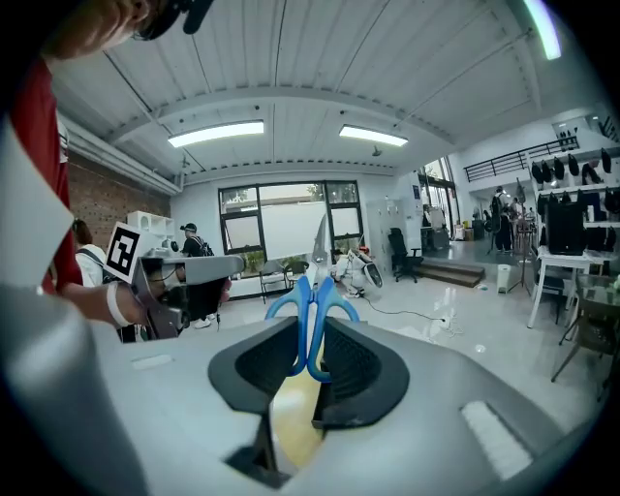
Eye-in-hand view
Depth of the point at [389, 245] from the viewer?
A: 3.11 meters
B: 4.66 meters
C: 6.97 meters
A: 3.11 meters
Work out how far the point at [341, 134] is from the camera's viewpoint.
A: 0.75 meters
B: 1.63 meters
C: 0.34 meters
B: 1.63 meters
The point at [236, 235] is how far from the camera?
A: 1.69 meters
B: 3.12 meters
B: 3.12 meters
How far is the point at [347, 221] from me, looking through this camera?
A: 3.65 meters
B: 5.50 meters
A: 3.65 meters
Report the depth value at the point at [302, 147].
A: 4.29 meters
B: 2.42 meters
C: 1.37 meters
B: 2.42 meters
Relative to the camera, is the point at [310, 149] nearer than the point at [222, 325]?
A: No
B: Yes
A: No
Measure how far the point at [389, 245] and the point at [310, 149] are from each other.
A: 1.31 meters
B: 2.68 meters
B: 2.68 meters
